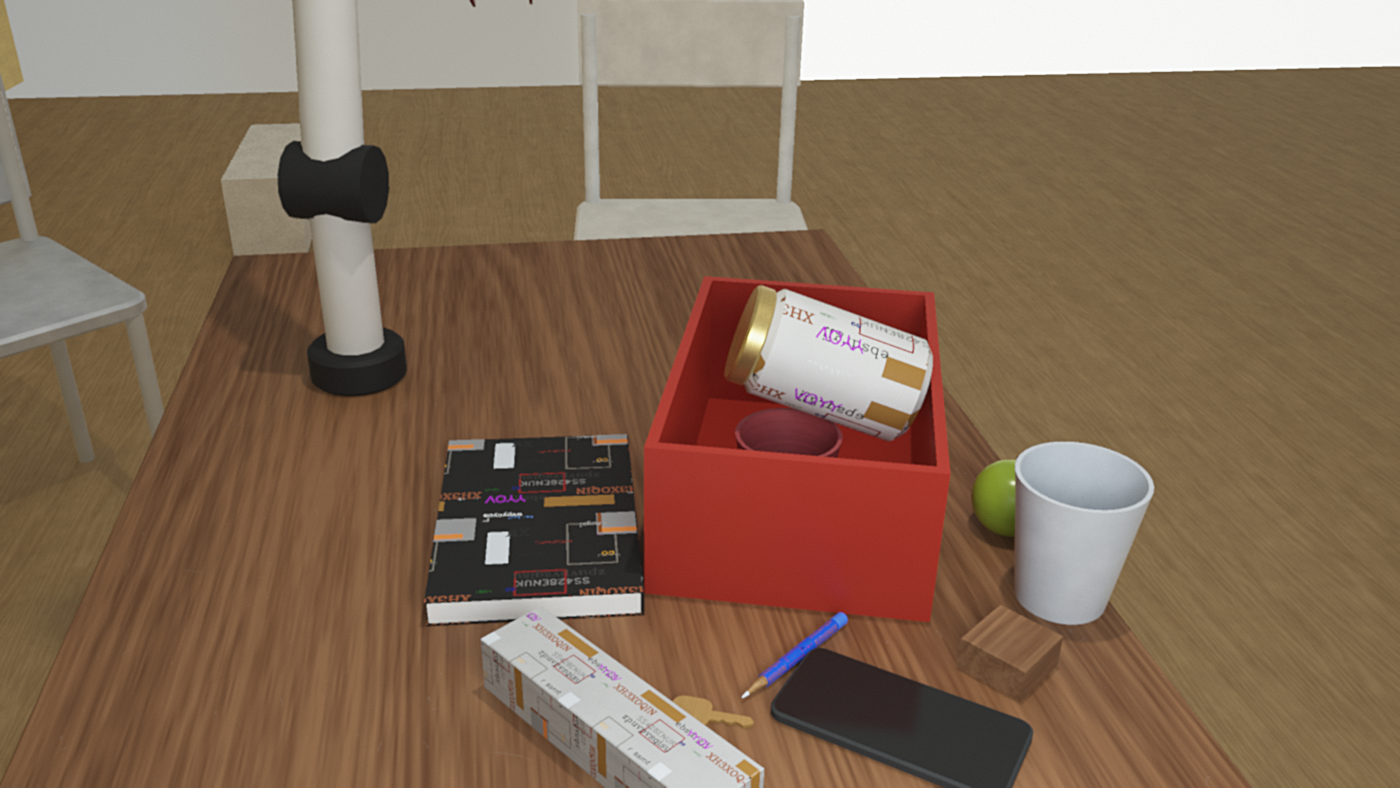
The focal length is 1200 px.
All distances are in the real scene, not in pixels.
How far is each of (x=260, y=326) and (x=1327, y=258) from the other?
3184 millimetres

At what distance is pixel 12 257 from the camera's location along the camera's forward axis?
206.0 centimetres

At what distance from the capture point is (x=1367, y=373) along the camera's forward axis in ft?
9.185

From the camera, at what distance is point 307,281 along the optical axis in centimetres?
133.3

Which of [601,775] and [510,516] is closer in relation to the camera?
[601,775]

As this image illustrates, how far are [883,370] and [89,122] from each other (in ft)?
14.471

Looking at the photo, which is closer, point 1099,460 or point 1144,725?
point 1144,725

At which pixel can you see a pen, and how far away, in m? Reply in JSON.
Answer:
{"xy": [797, 653], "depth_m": 0.784}

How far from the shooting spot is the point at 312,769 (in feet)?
2.289

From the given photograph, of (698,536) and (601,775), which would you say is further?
(698,536)

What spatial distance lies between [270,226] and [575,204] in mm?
924

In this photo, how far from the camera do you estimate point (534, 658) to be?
2.382 feet

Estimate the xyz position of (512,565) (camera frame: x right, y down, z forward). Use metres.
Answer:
(-0.132, 0.121, 0.843)

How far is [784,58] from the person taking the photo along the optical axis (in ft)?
7.412

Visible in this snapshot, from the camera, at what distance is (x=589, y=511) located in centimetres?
90.4

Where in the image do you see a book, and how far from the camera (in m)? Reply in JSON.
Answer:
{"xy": [535, 531], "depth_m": 0.880}

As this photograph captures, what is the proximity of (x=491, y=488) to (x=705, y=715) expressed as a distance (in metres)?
0.282

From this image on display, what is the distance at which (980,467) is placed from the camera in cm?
101.0

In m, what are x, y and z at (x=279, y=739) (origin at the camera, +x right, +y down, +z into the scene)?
(-0.252, 0.207, 0.718)
